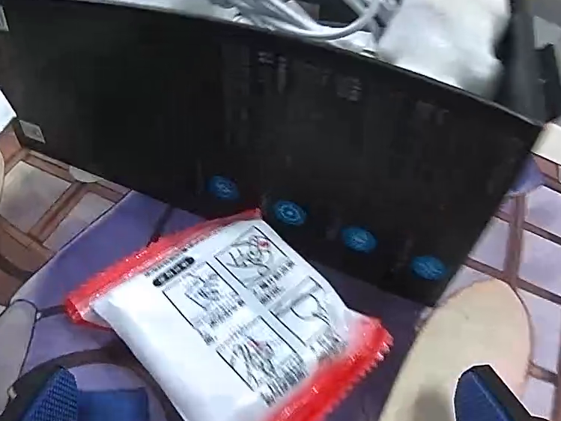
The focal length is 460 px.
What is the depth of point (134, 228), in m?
0.15
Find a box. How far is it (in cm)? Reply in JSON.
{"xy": [246, 129], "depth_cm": 11.4}
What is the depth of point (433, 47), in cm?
11.3
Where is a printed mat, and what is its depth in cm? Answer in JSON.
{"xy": [508, 346], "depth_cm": 12.9}
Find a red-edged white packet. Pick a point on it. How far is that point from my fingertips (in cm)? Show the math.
Where the fingertips would meet: pixel (271, 369), depth ≈ 12.9 cm
Red-edged white packet: pixel (238, 331), depth ≈ 10.3 cm
Forward = object depth - fingertip depth = 10.3 - 12.9 = -2.6 cm
Right of the fingertips ≈ -0.8 cm
Down from the fingertips ≈ -1.6 cm
Total distance = sqrt(forward^2 + right^2 + down^2) = sqrt((-2.6)^2 + (-0.8)^2 + (-1.6)^2) = 3.2 cm
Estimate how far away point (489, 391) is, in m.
0.09
